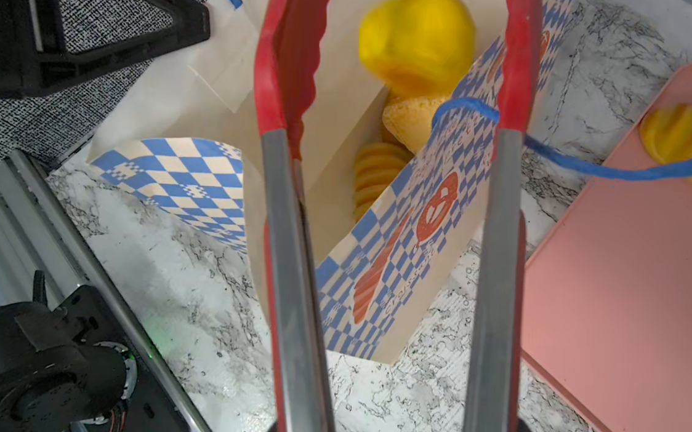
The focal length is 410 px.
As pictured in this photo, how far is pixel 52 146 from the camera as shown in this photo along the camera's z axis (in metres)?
0.61

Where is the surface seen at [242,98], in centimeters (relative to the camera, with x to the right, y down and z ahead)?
(-5.8, -6.5, 25.0)

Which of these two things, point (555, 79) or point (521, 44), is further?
point (555, 79)

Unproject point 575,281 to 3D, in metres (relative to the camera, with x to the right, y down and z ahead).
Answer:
(0.229, 0.061, 0.385)

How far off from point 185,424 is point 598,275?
1.400ft

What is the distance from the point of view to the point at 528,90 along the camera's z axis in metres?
0.10

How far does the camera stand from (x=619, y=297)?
1.220 ft

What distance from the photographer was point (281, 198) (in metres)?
0.10

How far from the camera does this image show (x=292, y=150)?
0.360 ft

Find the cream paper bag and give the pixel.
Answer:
(401, 240)

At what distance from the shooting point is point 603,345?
36.3 centimetres

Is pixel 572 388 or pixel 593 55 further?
pixel 593 55

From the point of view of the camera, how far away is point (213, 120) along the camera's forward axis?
241 millimetres

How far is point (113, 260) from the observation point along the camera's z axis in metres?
0.51

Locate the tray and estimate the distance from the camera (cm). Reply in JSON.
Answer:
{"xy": [690, 351], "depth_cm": 34.6}

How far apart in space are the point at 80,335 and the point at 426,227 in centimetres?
40.3

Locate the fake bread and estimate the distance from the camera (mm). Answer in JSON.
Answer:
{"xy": [415, 119], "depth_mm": 364}

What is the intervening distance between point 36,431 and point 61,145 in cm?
38.7

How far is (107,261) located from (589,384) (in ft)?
1.71
